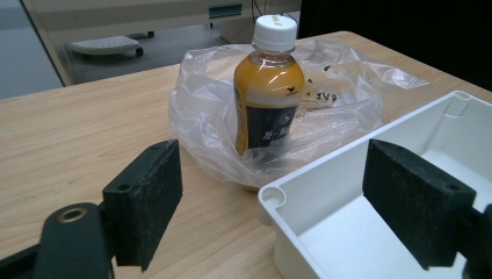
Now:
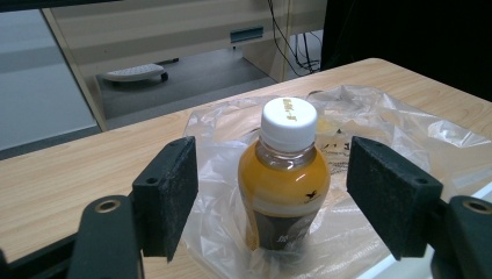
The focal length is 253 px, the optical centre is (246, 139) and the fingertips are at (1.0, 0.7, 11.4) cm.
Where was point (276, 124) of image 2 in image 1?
[267, 27]
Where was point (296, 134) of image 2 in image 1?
[281, 35]
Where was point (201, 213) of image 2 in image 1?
[200, 123]
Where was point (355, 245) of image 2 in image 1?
[321, 137]
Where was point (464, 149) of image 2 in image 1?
[410, 90]
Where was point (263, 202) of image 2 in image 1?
[255, 95]
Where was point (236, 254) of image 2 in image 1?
[230, 150]
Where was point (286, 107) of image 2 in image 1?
[274, 19]
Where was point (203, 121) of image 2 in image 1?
[197, 60]
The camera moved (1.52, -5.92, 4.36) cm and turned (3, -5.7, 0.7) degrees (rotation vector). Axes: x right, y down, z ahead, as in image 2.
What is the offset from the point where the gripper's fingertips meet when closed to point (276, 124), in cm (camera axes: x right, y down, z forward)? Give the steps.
Match in image 1: (267, 27)
Lens distortion: small
Without the rotation = (267, 27) rotated by (-3, 5.7, -0.7) degrees = (291, 41)
Disparity in y = 41 − 124 = -83 px
Pixels from centre = 41 − 139 = -98 px
Depth = (focal length × move down − pixels from centre × move ahead) ÷ disparity = (253 × (-5.92) − (-98) × 4.36) ÷ (-83) = (-1497.76 − (-427.28)) ÷ (-83) = -1070.48 ÷ (-83) = 12.9 cm
Right of the camera = (x − centre x) × depth ÷ focal length = (276 − 246) × 12.9 ÷ 253 = 1.5 cm
Down from the camera = (y − centre y) × depth ÷ focal length = (124 − 139) × 12.9 ÷ 253 = -0.8 cm
From the fingertips = (right, down, depth) − fingertips = (1.5, -0.8, 12.9) − (1.0, 0.7, 11.4) = (0.5, -1.5, 1.5) cm
Is that point where the fingertips would close? no
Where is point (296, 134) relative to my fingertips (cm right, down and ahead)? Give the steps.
Match in image 1: (281, 35)
Lens distortion: small
Without the rotation = (281, 35) rotated by (-3, 5.7, -0.7) degrees = (305, 48)
Disparity in y = 48 − 134 = -86 px
Pixels from centre = 48 − 139 = -91 px
Depth = (focal length × move down − pixels from centre × move ahead) ÷ disparity = (253 × (-5.92) − (-91) × 4.36) ÷ (-86) = (-1497.76 − (-396.76)) ÷ (-86) = -1101 ÷ (-86) = 12.8 cm
Right of the camera = (x − centre x) × depth ÷ focal length = (296 − 246) × 12.8 ÷ 253 = 2.5 cm
Down from the camera = (y − centre y) × depth ÷ focal length = (134 − 139) × 12.8 ÷ 253 = -0.3 cm
From the fingertips = (right, down, depth) − fingertips = (2.5, -0.3, 12.8) − (1.0, 0.7, 11.4) = (1.5, -1.0, 1.4) cm
Is that point where the fingertips would close? no
